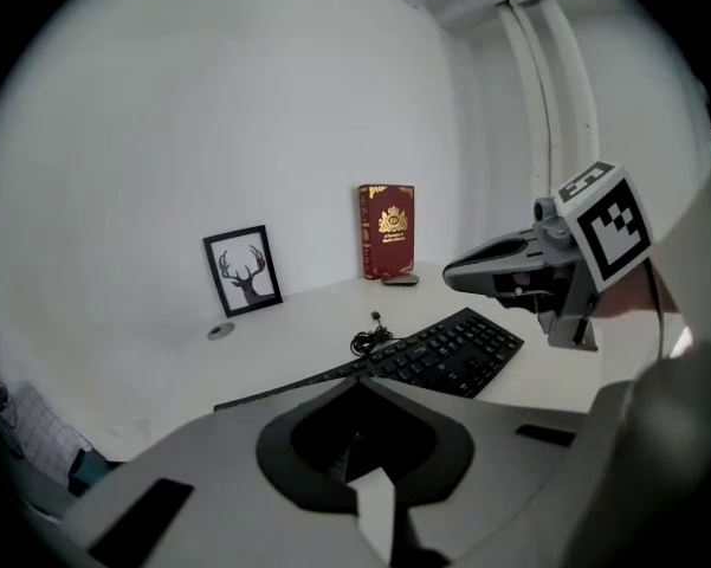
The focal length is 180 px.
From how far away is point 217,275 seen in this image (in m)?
0.37

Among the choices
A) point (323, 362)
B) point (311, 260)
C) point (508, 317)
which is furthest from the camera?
point (311, 260)

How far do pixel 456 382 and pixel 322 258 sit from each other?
43.2cm

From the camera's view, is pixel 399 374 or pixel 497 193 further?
pixel 497 193

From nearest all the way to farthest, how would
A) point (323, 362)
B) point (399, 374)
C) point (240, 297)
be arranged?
1. point (399, 374)
2. point (323, 362)
3. point (240, 297)

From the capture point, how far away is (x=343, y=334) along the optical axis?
322mm

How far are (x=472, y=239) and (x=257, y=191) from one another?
0.94m

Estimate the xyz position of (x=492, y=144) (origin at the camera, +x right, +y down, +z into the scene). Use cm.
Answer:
(70.9, -72.1, 65.3)

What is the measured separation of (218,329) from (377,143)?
0.67m

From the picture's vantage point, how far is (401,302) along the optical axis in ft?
1.35

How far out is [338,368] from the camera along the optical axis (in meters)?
0.23

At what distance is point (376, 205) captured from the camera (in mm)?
473

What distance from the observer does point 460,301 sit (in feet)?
1.28

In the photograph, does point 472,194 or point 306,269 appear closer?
point 306,269

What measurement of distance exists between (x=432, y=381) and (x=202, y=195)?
0.56 metres

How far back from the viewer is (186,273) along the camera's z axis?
0.34 meters

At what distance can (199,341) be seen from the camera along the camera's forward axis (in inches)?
12.26

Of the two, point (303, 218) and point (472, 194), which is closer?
point (303, 218)

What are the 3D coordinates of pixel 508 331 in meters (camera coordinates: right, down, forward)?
(0.261, 0.080, 0.246)

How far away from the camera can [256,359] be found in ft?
0.89

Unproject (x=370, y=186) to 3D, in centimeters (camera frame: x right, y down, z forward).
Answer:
(4.2, -26.4, 44.7)

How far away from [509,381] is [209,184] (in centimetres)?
66.6

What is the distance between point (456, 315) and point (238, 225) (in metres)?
0.51
